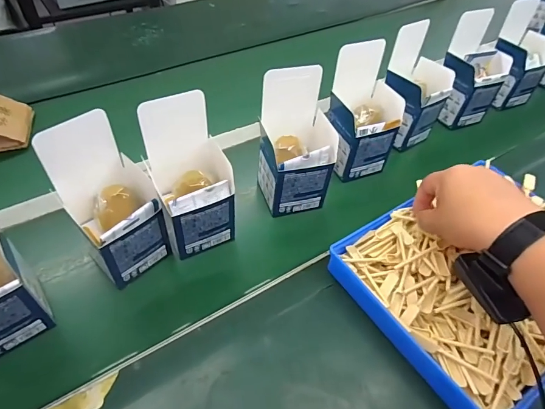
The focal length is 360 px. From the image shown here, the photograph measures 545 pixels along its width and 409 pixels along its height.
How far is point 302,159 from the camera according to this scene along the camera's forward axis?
1.543ft

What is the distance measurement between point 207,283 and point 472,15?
24.76 inches

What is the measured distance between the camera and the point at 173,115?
0.41 m

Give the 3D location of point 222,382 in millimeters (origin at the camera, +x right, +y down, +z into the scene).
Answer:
(-53, 187, 375)

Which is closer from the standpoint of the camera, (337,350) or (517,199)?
(517,199)

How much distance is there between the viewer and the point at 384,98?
1.866ft

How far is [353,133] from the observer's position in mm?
528

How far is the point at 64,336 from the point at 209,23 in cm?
84.0

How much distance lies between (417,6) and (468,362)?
1.14 meters

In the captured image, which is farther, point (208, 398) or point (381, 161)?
point (381, 161)

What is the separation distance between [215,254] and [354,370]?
8.73 inches

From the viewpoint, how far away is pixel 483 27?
2.205 feet

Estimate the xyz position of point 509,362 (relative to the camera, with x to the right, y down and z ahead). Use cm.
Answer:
(23.7, 15.9, 37.8)

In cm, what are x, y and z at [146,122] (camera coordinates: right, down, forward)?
(-14.4, -9.3, 40.1)

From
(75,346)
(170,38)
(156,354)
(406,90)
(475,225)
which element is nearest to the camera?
(475,225)

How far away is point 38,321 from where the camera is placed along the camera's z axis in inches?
14.72

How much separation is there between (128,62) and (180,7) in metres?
0.31

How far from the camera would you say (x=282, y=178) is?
47.6 cm

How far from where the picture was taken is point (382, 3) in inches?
44.60

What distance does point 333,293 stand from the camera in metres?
0.45

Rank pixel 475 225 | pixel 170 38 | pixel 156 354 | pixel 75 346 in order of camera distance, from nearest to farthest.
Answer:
pixel 475 225
pixel 156 354
pixel 75 346
pixel 170 38

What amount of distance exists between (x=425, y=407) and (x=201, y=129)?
39.1 centimetres
